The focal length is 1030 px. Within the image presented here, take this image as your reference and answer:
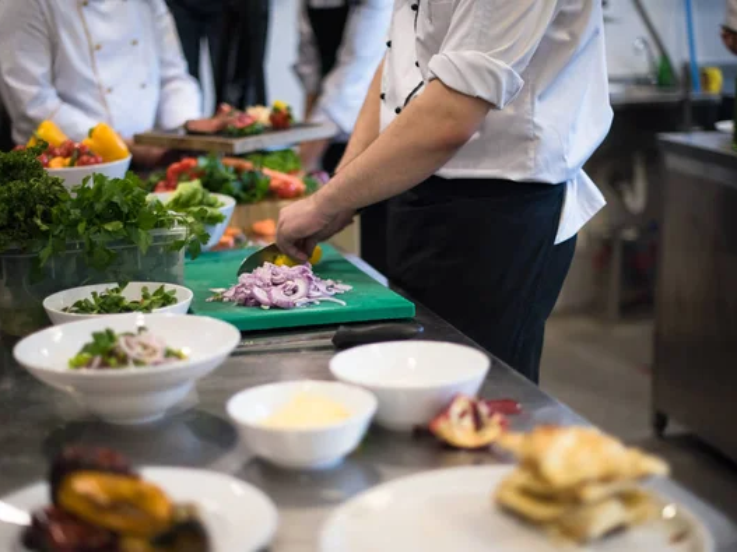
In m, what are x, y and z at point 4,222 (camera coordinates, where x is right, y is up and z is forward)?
(-0.56, 0.08, 1.60)

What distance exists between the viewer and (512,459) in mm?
1127

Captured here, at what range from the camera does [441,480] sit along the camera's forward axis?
3.34 ft

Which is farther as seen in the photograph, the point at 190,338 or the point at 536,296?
the point at 536,296

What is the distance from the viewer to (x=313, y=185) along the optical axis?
3.00 metres

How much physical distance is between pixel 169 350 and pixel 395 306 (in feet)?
1.76

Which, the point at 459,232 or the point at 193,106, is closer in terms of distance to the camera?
the point at 459,232

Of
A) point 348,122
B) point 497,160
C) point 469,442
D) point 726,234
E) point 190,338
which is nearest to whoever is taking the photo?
point 469,442

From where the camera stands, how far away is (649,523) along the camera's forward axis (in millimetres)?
922

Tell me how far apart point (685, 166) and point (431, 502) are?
280cm

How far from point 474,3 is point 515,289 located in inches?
23.1

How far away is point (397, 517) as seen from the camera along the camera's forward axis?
0.96 m

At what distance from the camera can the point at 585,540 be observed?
2.92 feet

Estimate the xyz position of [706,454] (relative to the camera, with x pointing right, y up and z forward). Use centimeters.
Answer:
(119, -63, 360)

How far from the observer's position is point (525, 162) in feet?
6.26

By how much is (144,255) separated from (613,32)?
15.2ft

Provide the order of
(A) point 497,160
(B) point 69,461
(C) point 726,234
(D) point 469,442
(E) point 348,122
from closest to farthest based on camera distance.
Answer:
(B) point 69,461 < (D) point 469,442 < (A) point 497,160 < (C) point 726,234 < (E) point 348,122

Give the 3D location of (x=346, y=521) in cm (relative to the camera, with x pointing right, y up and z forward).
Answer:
(-2, -22, 94)

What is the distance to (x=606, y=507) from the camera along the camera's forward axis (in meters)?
0.88

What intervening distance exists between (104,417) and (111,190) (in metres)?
0.49

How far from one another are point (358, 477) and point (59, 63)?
260cm

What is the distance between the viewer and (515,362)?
2.03 meters

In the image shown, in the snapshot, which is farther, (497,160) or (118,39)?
(118,39)
